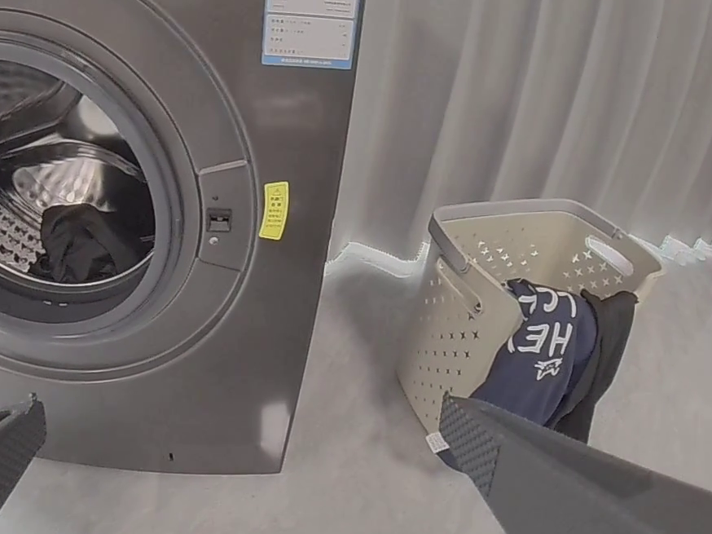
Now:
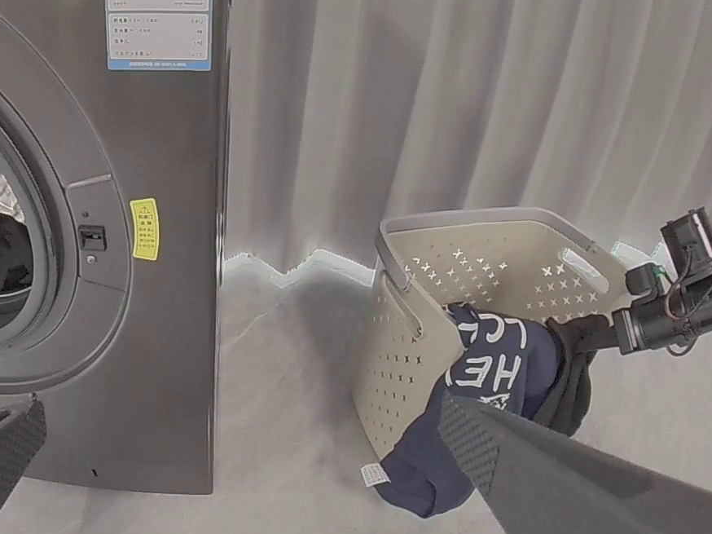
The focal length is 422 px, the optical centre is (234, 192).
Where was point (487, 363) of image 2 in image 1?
[544, 330]
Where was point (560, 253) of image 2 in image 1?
[587, 241]
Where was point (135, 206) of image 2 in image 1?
[269, 189]
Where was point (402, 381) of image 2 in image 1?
[457, 356]
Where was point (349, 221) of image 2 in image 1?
[382, 215]
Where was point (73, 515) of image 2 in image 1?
[146, 501]
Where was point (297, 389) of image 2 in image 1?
[347, 373]
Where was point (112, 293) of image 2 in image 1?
[228, 274]
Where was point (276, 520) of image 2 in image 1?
[341, 495]
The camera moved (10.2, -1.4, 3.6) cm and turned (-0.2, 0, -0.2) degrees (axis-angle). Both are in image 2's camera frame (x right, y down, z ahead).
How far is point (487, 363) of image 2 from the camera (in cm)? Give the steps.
In image 1: (544, 330)
Lens distortion: too large to triangulate
Depth by eye: about 37.3 cm
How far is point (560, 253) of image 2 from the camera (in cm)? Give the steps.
In image 1: (587, 241)
Lens distortion: too large to triangulate
Depth by eye: about 61.8 cm
